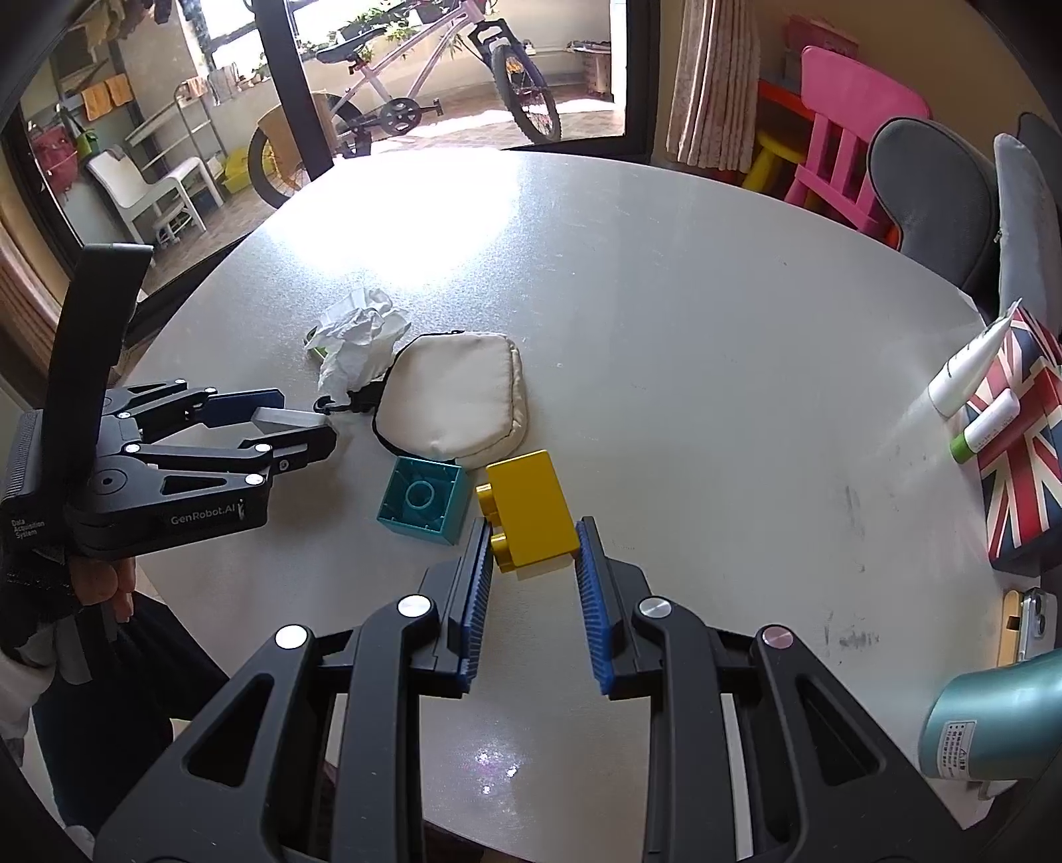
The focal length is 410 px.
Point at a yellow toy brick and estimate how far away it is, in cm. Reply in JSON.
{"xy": [522, 498], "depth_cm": 11.3}
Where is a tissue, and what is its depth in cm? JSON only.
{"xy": [359, 330], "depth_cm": 17.0}
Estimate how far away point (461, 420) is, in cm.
19.0
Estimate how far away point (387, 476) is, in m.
0.20
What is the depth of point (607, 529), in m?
0.18
